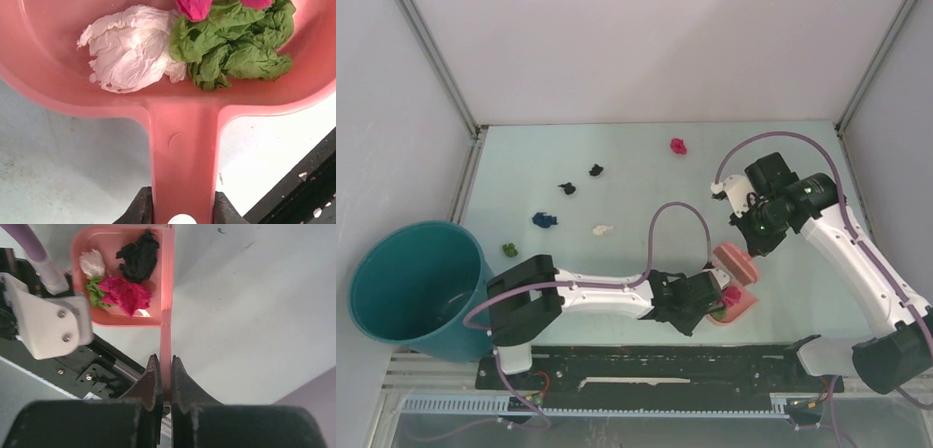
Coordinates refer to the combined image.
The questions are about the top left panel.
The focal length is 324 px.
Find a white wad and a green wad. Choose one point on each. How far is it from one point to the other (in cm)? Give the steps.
White wad: pixel (131, 47), depth ≈ 12.2 cm
Green wad: pixel (236, 42), depth ≈ 12.5 cm
Difference across the image ≈ 4.0 cm
Depth difference = 12.5 − 12.2 = 0.3 cm
Straight-line distance = √(difference across the image² + depth difference²) = √(4.0² + 0.3²) = 4.0 cm
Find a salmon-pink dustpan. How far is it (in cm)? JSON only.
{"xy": [22, 46], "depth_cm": 12.0}
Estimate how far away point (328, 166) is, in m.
0.176
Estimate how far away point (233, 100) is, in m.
0.122
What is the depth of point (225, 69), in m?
0.129
